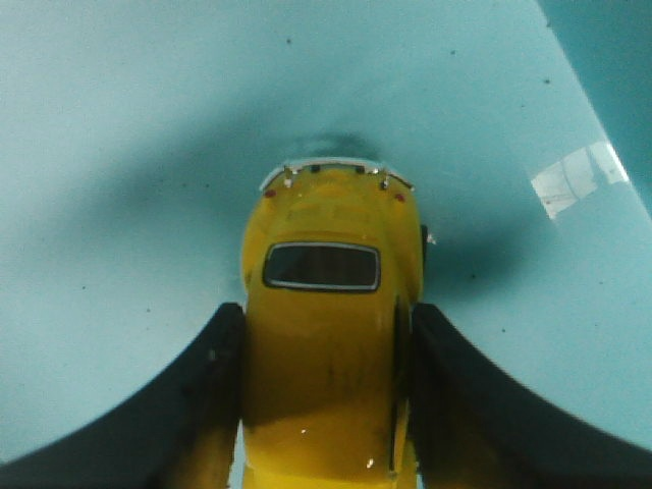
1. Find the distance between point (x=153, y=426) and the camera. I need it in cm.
It's 7.0 cm away.
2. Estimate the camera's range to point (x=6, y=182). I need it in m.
Depth: 0.145 m.
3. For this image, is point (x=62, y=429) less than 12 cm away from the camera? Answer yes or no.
no
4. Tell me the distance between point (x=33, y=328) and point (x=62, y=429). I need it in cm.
It comes to 3.3 cm.
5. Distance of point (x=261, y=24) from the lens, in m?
Looks like 0.138 m.
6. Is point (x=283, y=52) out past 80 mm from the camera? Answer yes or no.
yes
